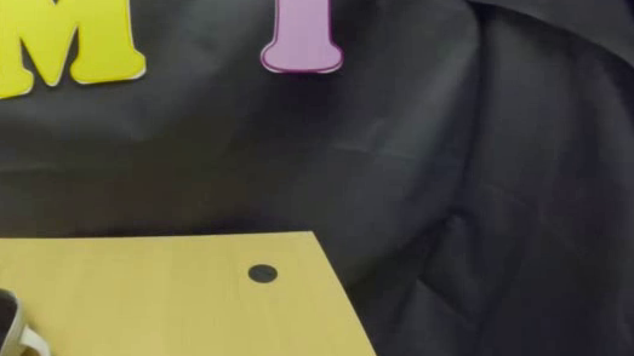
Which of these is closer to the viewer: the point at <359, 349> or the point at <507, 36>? Should be the point at <359, 349>.
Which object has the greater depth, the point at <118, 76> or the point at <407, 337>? Looks like the point at <407, 337>.
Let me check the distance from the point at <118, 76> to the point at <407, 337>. Around 109.5 centimeters.
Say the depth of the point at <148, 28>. Somewhere near 64.8 centimeters.
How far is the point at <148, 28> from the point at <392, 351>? My estimate is 119.6 centimeters.
